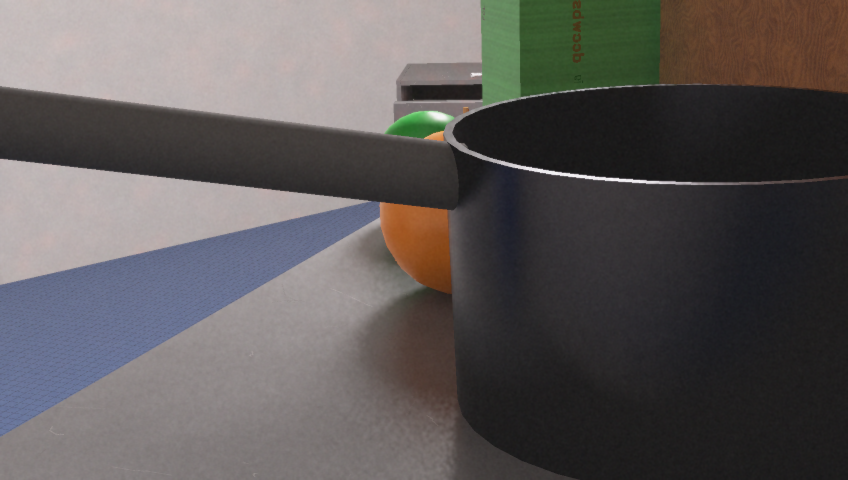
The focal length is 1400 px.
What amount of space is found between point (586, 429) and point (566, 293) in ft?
0.140

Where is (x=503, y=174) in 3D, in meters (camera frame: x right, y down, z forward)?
(0.024, -0.020, 0.419)

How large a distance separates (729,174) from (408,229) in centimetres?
13.1

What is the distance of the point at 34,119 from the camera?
1.375 feet

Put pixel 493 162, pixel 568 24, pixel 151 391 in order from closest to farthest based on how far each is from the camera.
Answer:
pixel 493 162
pixel 151 391
pixel 568 24

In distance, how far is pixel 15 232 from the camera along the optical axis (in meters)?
3.588

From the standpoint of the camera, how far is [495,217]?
427mm

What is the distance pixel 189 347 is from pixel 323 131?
0.148 meters

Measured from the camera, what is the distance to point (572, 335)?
1.361 ft

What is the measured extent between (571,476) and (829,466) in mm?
76

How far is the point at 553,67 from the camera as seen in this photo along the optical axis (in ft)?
2.442

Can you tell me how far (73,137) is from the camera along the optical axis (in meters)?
0.422

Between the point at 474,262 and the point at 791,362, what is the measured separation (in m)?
0.102

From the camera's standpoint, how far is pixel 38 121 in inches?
16.51

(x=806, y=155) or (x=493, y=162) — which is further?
(x=806, y=155)

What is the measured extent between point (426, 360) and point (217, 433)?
0.311 feet

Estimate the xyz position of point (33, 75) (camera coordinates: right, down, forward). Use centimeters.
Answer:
(-98.4, -41.5, 353.9)

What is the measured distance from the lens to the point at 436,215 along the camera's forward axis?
1.874ft

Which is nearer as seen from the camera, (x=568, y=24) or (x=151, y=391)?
(x=151, y=391)

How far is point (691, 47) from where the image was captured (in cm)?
71.0

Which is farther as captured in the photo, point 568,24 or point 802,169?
point 568,24

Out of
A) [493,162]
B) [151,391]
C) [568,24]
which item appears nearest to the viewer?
[493,162]

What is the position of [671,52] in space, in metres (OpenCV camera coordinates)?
(0.130, -0.099, 0.738)
